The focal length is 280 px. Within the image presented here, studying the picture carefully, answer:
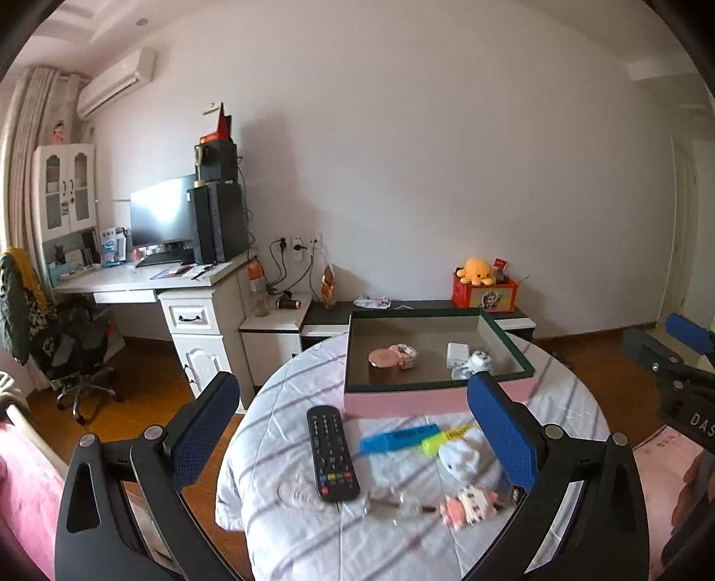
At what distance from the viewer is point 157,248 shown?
1413 mm

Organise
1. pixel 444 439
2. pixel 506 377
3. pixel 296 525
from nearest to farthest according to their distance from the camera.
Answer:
pixel 296 525 < pixel 444 439 < pixel 506 377

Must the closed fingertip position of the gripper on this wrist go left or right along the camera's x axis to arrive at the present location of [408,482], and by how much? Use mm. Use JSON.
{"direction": "right", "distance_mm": 63}

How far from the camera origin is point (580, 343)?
1566 millimetres

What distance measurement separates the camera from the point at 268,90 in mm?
1154

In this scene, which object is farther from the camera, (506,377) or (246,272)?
(246,272)

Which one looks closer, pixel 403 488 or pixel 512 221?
pixel 403 488

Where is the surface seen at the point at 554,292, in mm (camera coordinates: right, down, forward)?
(1367, -7, 1477)

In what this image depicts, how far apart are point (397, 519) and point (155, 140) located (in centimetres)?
206.1

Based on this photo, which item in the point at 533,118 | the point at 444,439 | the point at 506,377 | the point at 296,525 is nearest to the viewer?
the point at 296,525

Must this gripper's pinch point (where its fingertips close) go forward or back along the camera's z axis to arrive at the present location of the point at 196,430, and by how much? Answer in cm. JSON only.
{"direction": "back", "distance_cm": 6.0}

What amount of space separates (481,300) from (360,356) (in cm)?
104.8

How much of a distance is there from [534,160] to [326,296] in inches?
57.49

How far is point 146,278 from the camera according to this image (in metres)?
1.024

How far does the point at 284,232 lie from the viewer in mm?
1416

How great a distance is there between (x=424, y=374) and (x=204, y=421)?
397mm

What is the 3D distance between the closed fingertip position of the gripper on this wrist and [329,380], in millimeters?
313

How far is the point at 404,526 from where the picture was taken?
191 mm

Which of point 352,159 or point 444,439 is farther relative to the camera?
point 352,159

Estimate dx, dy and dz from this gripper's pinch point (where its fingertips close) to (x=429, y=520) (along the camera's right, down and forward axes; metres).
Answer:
(0.077, 0.187, 0.063)

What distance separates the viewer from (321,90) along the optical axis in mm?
1159

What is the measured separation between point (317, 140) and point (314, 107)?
0.632ft

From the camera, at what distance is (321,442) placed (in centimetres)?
29.3

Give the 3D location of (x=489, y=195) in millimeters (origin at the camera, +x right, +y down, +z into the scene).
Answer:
(767, -544, 1309)

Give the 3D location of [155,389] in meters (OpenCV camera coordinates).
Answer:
(-1.198, 0.586, 1.304)

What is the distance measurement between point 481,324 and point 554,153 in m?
1.503

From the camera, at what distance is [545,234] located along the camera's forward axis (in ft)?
4.457
